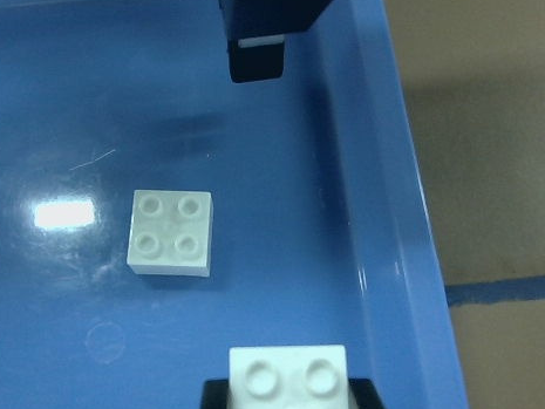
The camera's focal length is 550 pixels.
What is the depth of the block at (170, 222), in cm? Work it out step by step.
Physical span ≈ 3.5 cm
Edge pixels: (167, 275), (172, 192)
Span in pixels = √((172 - 167)² + (275 - 192)²) = 83 px
Depth = focal length × physical span / span in pixels = 550 × 3.5 / 83 = 23.2 cm
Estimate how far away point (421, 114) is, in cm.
26.1
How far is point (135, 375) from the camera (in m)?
0.222
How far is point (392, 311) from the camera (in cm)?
21.0
